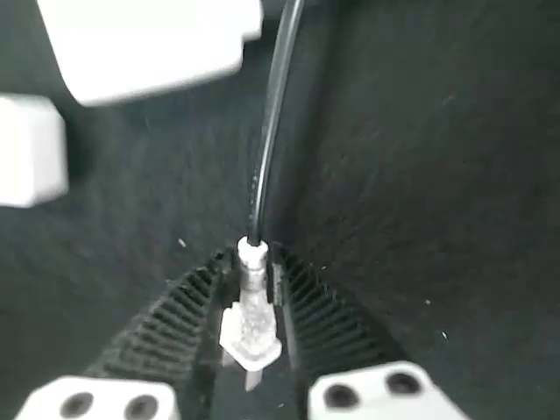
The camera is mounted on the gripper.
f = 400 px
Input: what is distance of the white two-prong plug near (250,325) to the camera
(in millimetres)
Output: Roughly 135 millimetres.
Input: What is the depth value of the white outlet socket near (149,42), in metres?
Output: Roughly 0.104 metres.
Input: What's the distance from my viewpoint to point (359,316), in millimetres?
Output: Roughly 96 millimetres.
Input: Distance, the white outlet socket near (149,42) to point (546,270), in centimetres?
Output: Roughly 14.7 centimetres.
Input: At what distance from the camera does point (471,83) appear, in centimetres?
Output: Roughly 12.3 centimetres.
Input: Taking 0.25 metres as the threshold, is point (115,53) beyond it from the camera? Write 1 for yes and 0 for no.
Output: 0
